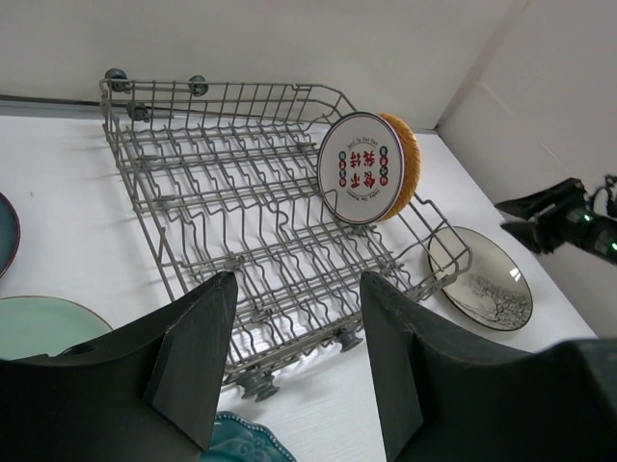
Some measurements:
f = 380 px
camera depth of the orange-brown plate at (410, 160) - 562mm
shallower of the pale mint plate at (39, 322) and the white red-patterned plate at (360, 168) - The pale mint plate
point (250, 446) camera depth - 372mm
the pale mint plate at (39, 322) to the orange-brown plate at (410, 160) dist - 505mm
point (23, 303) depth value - 382mm
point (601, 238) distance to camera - 515mm
